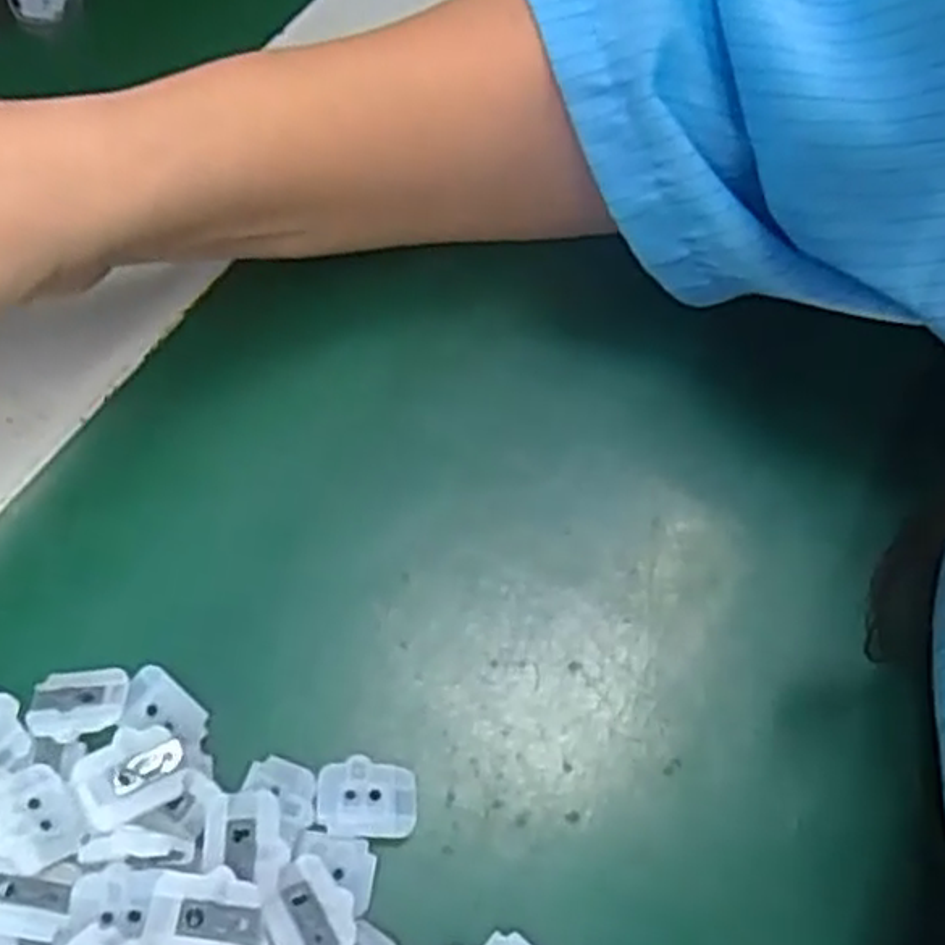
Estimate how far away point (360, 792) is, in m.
0.221
